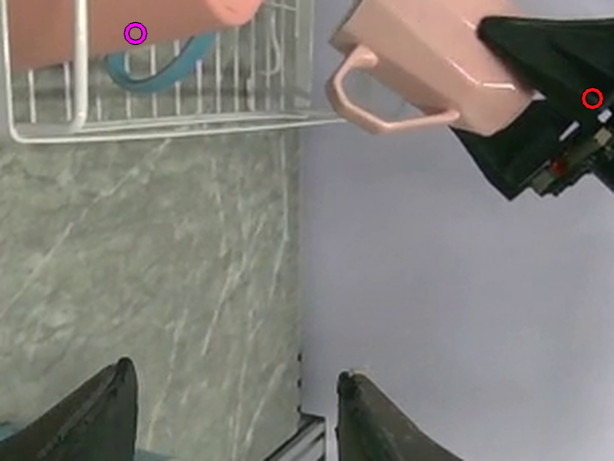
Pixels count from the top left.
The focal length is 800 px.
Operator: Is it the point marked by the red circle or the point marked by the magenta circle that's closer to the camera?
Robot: point marked by the magenta circle
